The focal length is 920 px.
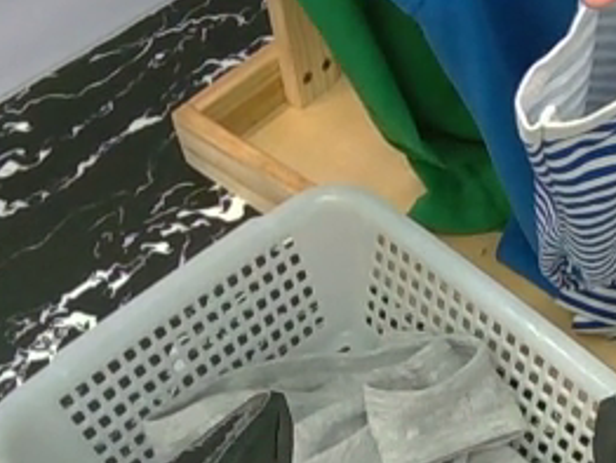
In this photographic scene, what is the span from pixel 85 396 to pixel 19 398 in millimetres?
34

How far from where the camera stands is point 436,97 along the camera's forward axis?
51.2 centimetres

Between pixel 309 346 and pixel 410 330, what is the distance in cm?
7.4

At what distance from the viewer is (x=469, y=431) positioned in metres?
0.484

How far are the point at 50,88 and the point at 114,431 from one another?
388 mm

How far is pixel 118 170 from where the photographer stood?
2.470 feet

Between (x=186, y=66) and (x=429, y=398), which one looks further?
(x=186, y=66)

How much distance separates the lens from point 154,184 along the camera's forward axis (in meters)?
0.738

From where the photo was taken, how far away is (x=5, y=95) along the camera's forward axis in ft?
2.724

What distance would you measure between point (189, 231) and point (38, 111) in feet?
0.652

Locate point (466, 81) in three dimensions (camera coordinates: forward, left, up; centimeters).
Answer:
(44.7, -7.7, 7.3)

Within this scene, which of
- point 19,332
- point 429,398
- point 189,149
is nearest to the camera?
point 429,398

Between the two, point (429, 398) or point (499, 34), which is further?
point (429, 398)

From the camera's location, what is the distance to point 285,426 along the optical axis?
5.98 inches

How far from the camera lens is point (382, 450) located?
0.472 m

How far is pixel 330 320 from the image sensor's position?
23.77 inches

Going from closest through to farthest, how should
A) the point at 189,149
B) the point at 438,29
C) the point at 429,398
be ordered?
the point at 438,29
the point at 429,398
the point at 189,149

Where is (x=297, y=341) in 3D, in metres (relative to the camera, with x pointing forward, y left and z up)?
(0.599, 0.006, -0.072)

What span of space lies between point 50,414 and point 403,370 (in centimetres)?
18.9

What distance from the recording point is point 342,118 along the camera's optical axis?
75.0 centimetres

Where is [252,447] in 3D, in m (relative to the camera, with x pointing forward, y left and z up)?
(0.125, 0.007, -0.029)

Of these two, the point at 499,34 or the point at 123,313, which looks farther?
the point at 123,313

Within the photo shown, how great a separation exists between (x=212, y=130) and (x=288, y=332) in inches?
7.30
